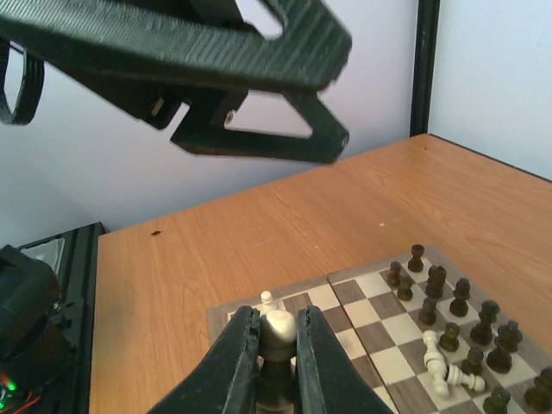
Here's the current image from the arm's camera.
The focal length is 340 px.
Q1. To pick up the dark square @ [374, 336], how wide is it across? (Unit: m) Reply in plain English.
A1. Side to side, the width of the dark square @ [374, 336] is about 0.028 meters.

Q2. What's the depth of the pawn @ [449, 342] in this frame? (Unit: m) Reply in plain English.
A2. From the viewpoint of this photo, the pawn @ [449, 342] is 0.299 meters away.

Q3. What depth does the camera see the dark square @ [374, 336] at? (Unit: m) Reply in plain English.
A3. The dark square @ [374, 336] lies at roughly 0.325 meters from the camera.

